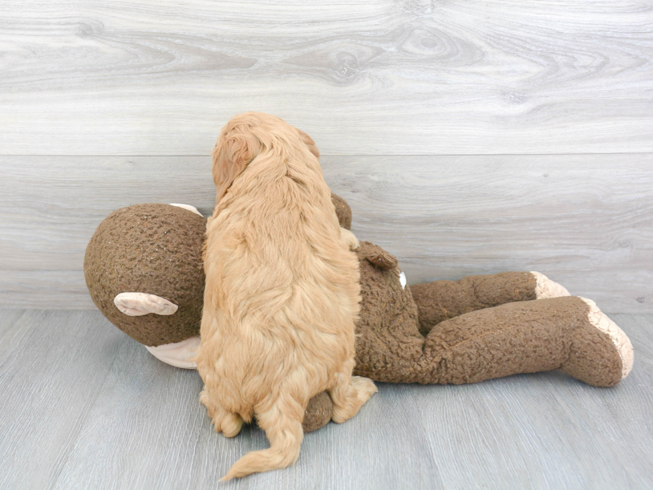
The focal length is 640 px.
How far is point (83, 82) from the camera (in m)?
0.705
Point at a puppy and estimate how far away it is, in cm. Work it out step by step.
Position in the image: (274, 292)
Edges: (268, 115), (281, 465)
Apparent size = √((281 − 268)² + (465 − 115)²) = 350 px
True size ≈ 30.0 cm
Depth = focal length × true size ÷ apparent size = 640 × 30.0 ÷ 350 = 54.9 cm
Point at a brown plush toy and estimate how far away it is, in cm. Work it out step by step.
Position in the image: (389, 315)
Edges: (84, 267), (630, 351)
Apparent size = √((630 − 84)² + (351 − 267)²) = 552 px
True size ≈ 53.5 cm
Depth = focal length × true size ÷ apparent size = 640 × 53.5 ÷ 552 = 62.0 cm
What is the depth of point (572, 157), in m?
0.709
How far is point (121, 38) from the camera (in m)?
0.690
